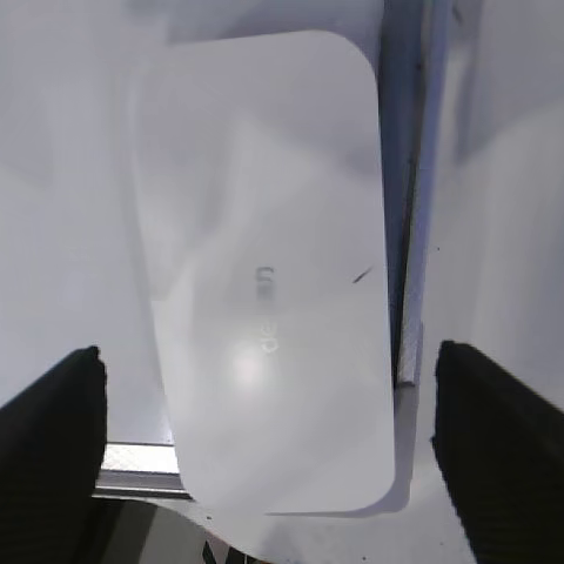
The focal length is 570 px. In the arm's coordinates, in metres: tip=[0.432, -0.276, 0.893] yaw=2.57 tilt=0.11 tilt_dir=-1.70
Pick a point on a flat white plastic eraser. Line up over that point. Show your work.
Flat white plastic eraser: pixel (264, 270)
Where the gripper would land: (271, 310)
Offset right in the picture ≈ -0.002 m
Offset up in the picture ≈ 0.011 m
Picture right, in the arm's axes = (cos(yaw), sin(yaw)) = (cos(2.57), sin(2.57)) = (-0.841, 0.541)
Picture up, in the arm's axes = (-sin(yaw), cos(yaw)) = (-0.541, -0.841)
Move = offset right × picture right + offset up × picture up = -0.002 × (-0.841, 0.541) + 0.011 × (-0.541, -0.841) = (-0.004, -0.010) m
New position = tip + move = (0.432, -0.276) + (-0.004, -0.010) = (0.428, -0.286) m
Length of the move = √((-0.004)² + (-0.010)²) = 0.011 m
Lined up before moving (within 0.02 m)? 0.011 < 0.02, so yes
